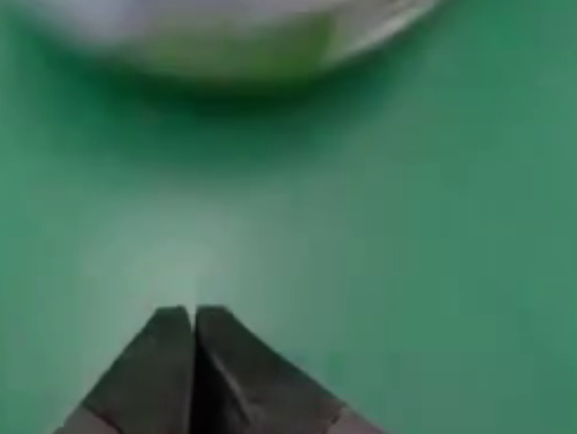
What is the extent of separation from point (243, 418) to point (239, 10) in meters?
0.06

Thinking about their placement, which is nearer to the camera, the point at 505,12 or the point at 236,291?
the point at 236,291

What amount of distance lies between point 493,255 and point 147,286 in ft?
0.17

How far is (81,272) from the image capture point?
0.10 metres

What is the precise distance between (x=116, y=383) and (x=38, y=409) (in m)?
0.03

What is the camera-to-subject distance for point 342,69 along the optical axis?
0.13 metres

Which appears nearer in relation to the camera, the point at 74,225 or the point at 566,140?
the point at 74,225

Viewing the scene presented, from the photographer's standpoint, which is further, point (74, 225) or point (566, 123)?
point (566, 123)

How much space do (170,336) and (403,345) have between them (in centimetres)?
3.4

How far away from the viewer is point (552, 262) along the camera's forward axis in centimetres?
12.0

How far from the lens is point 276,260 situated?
0.11 meters

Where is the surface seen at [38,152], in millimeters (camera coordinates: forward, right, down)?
(109, -37, -10)

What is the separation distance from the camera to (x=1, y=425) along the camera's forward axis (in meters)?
0.09

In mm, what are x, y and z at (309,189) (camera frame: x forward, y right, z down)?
(116, 2, -4)

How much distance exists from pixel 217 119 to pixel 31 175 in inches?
1.17

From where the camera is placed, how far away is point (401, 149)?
123 mm

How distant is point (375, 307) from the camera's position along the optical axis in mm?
111

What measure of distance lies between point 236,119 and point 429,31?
1.49 inches

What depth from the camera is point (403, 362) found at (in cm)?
10.9

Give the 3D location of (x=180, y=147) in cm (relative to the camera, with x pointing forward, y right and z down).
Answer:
(11.5, -1.7, -1.0)

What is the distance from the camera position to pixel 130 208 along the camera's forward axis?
0.358 ft
